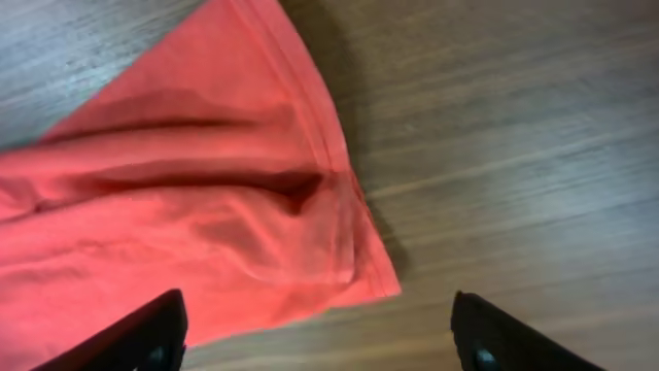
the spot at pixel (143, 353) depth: 3 inches.
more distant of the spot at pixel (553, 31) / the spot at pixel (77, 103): The spot at pixel (77, 103).
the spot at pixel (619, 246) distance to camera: 7 inches.
